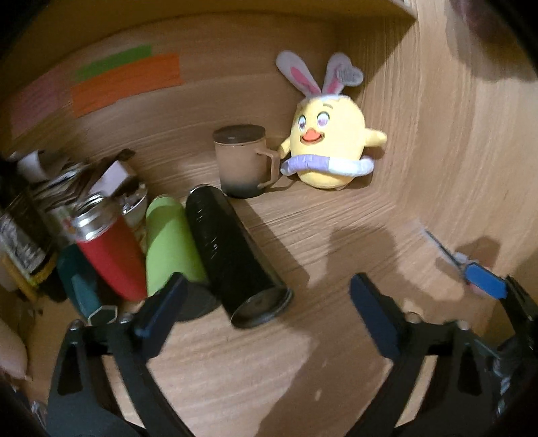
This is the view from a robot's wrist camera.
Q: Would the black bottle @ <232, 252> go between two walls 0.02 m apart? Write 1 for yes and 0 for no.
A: 0
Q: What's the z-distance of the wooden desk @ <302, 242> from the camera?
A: 0.279 m
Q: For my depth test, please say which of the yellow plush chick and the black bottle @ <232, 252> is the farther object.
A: The yellow plush chick
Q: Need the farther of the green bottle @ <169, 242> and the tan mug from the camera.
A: The tan mug
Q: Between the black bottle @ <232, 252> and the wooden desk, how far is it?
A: 0.121 m
